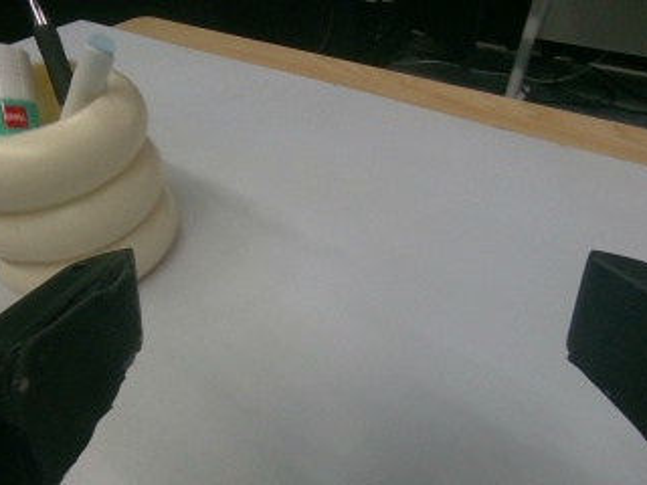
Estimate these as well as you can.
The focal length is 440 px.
The z-distance from the camera to the glue stick at <3, 89> is 197 millimetres.
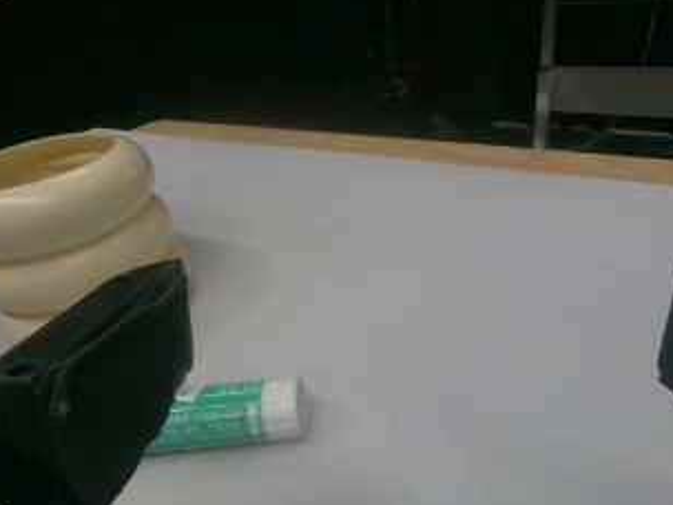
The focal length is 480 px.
The z-distance from the camera to the green-and-white glue stick at <226, 413> is 198 millimetres.
